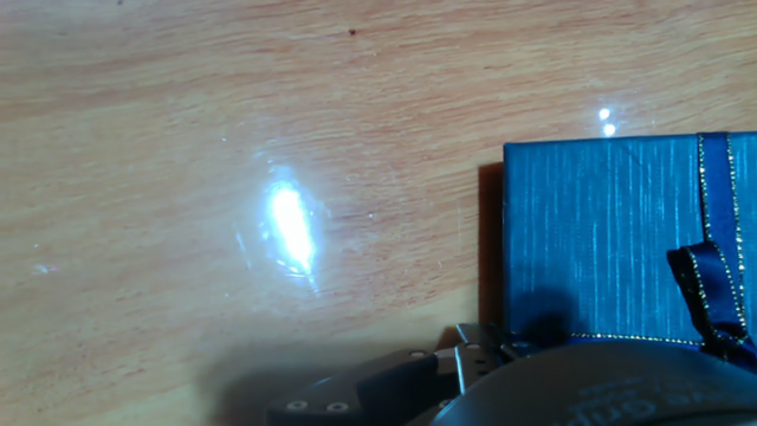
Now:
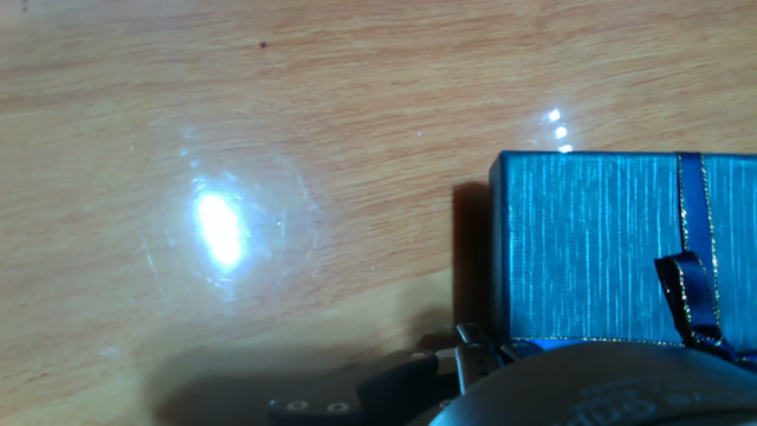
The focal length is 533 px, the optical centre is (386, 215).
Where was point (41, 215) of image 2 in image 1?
[138, 208]
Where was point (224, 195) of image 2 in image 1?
[314, 187]
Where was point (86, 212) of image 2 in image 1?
[181, 204]
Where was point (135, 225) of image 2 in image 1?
[228, 218]
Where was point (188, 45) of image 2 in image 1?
[278, 34]
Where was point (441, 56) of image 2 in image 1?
[536, 37]
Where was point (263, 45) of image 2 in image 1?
[352, 32]
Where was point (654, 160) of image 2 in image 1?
moved
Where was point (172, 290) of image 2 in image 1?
[265, 284]
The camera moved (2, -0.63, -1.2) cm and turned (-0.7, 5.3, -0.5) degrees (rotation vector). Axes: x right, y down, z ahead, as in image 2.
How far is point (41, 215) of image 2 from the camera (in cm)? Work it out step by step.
Match in image 1: (138, 208)
Lens distortion: small
With the camera's turn undone = (138, 208) rotated by (0.7, -5.3, 0.5) degrees = (75, 198)
Shift in x = 75 − 41 = 34 px
Pixels from centre = 75 − 386 = -311 px
Depth = (focal length × move right − pixels from centre × move ahead) / shift = (533 × 2 − (-311) × (-1.2)) / 34 = (1066 − 373.2) / 34 = 692.8 / 34 = 20.4 cm
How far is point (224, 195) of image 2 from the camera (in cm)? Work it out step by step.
Match in image 1: (314, 187)
Lens distortion: small
With the camera's turn undone = (314, 187) rotated by (0.7, -5.3, 0.5) degrees = (263, 179)
Shift in x = 263 − 224 = 39 px
Pixels from centre = 263 − 386 = -123 px
Depth = (focal length × move right − pixels from centre × move ahead) / shift = (533 × 2 − (-123) × (-1.2)) / 39 = (1066 − 147.6) / 39 = 918.4 / 39 = 23.5 cm
